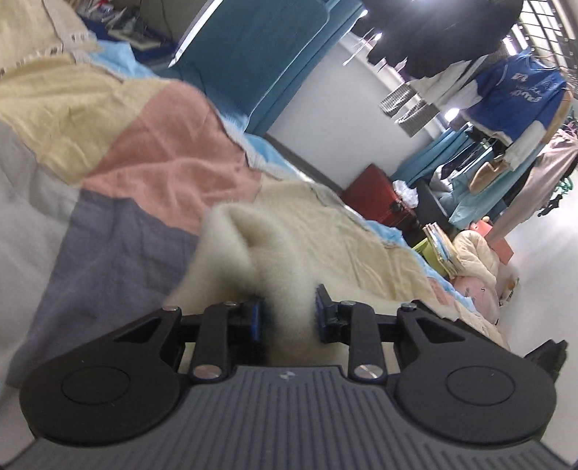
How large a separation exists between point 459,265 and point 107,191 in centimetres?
176.2

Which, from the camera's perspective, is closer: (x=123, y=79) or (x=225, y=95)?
(x=123, y=79)

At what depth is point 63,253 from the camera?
0.415 feet

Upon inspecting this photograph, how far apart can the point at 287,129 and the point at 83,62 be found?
6.101ft

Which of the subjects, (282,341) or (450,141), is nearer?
(282,341)

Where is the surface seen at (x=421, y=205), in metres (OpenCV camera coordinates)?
(0.958, -0.208, 1.827)

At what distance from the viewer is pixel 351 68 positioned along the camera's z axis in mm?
1632

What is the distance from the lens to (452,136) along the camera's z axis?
66.94 inches

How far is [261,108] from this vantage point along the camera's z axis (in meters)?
1.706

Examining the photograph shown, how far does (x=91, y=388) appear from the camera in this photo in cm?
4.5

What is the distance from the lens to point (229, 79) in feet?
2.880

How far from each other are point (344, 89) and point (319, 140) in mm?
450

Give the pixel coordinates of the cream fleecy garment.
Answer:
[253,245]

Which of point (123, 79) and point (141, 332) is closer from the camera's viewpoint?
point (141, 332)

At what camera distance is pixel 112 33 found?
0.485 m

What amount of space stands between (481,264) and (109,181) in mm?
1985

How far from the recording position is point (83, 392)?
43mm

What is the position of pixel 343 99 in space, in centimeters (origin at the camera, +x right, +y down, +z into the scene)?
(39.4, -97.6, 180.3)
